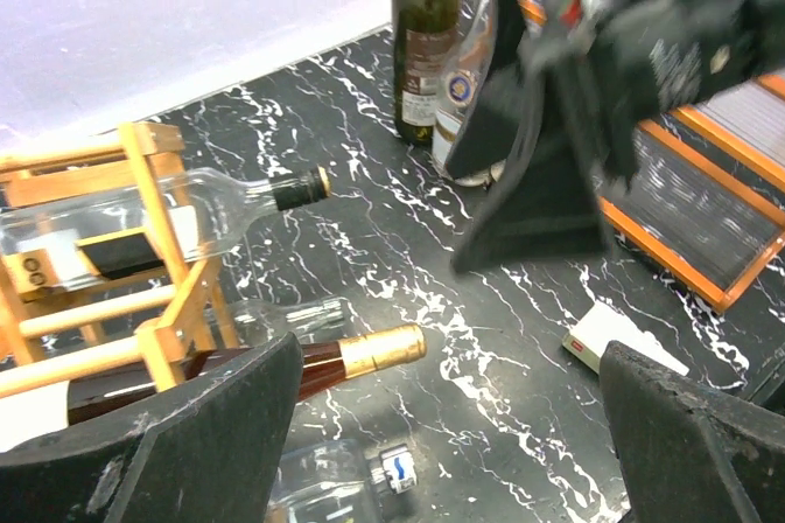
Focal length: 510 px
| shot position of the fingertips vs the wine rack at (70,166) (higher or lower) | lower |
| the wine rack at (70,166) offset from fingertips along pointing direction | 0.183 metres |
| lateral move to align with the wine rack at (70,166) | left: 0.247 metres |
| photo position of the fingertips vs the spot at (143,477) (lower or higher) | higher |
